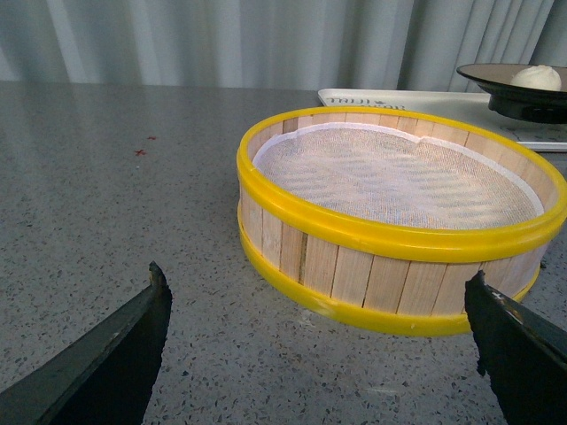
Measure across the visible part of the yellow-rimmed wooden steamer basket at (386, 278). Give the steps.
Real size ≈ 17.5 cm
Edge pixels: (240, 199), (547, 243)
Size in the image = √((547 − 240)² + (243 − 199)²) = 310 px
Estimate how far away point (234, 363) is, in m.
0.176
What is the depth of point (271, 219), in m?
0.200
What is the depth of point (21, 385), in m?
0.062
